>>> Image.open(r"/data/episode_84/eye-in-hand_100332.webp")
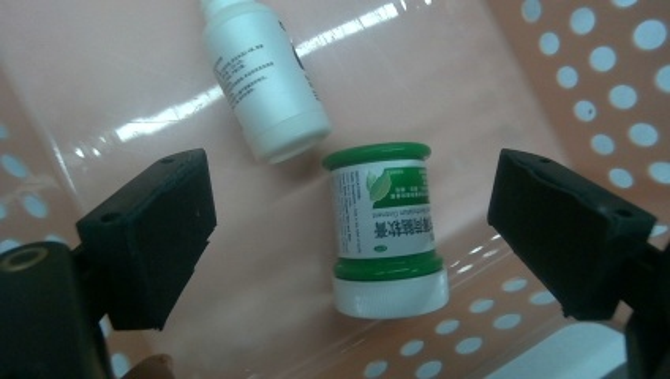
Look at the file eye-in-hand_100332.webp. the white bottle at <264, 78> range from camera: 0.115 metres
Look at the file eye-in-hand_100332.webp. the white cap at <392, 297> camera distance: 0.107 metres
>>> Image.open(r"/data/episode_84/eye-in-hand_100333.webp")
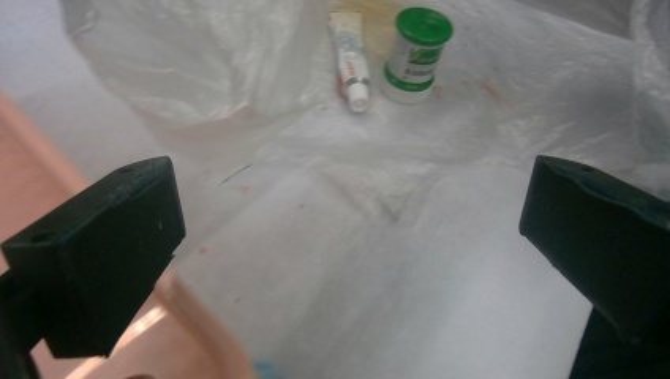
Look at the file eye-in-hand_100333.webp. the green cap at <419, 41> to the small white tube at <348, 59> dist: 0.060 metres
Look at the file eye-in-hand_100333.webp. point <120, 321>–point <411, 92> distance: 0.235 metres
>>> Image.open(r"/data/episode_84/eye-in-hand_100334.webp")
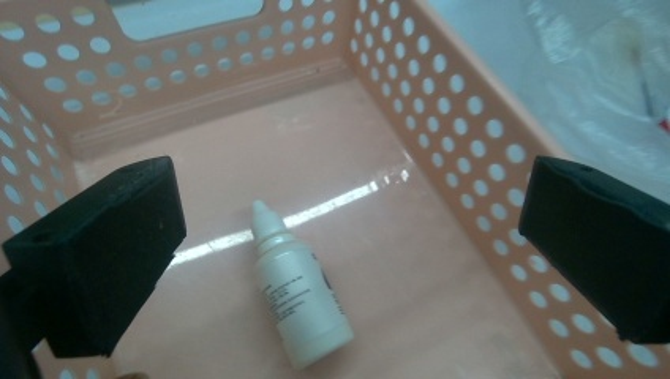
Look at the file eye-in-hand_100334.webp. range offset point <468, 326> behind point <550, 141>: 0.041 metres
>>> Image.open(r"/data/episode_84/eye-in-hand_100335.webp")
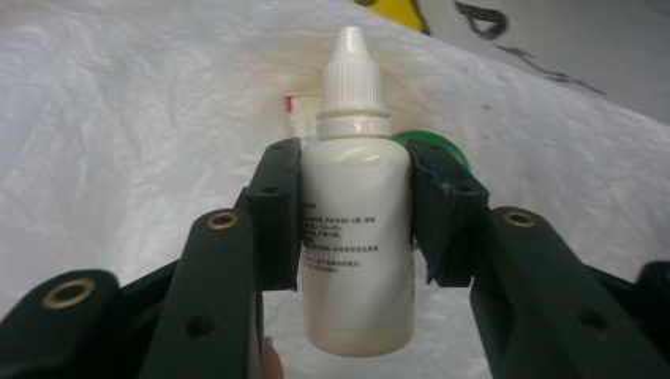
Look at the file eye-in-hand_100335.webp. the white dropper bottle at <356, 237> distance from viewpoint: 0.089 metres
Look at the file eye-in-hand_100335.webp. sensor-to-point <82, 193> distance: 0.182 metres
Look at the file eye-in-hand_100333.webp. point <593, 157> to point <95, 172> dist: 0.334 metres
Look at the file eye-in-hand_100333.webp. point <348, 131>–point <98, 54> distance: 0.200 metres
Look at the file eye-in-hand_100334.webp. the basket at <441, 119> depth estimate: 0.187 metres
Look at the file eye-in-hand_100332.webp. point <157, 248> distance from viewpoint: 0.071 metres
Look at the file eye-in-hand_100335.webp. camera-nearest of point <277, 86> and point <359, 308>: Point <359, 308>
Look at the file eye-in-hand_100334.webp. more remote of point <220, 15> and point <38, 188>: Point <220, 15>
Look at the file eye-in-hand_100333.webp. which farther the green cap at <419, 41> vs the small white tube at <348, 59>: The small white tube
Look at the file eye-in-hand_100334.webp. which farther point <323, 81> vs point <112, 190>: Point <323, 81>
